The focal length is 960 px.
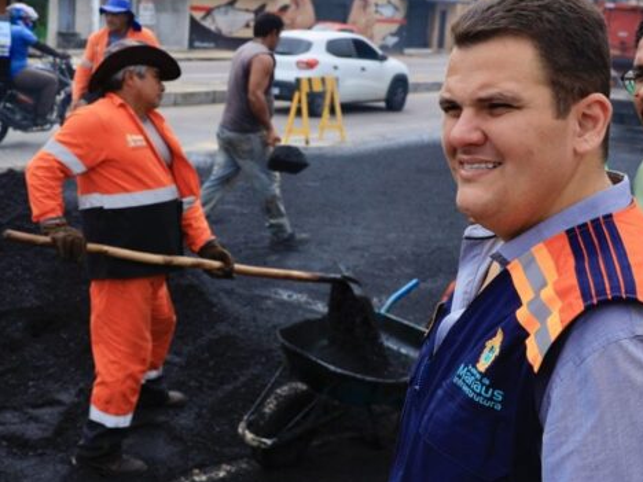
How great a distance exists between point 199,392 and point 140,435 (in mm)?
563

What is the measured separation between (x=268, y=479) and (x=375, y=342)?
884 mm

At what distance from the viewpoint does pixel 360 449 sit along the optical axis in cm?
464

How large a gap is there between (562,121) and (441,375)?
0.43 meters

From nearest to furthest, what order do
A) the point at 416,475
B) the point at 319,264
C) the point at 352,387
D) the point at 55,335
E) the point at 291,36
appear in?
the point at 416,475 → the point at 352,387 → the point at 55,335 → the point at 319,264 → the point at 291,36

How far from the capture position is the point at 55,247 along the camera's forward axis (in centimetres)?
409

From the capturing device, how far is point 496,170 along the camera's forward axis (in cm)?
149

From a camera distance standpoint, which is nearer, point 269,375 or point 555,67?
point 555,67

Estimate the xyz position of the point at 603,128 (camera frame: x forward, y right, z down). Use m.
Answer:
(1.49, 0.42, -0.17)

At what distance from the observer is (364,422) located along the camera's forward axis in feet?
15.2

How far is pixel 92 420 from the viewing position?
13.5ft

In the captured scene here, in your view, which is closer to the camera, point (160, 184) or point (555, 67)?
point (555, 67)

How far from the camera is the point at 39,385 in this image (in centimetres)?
483

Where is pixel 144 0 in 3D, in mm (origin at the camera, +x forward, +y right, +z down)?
(37963, -7181, -9810)

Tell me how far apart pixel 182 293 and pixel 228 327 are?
15.2 inches

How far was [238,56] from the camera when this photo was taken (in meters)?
7.93

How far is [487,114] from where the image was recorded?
1488 mm

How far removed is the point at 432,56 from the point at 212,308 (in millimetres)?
44016

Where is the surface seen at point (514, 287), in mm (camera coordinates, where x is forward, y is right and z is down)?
(1433, 275, 65)

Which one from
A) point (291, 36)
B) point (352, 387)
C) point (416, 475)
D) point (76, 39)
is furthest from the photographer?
point (76, 39)

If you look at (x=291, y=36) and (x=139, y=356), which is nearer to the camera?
(x=139, y=356)

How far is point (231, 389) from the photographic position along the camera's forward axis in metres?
5.06

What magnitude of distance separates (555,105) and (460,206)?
208 mm
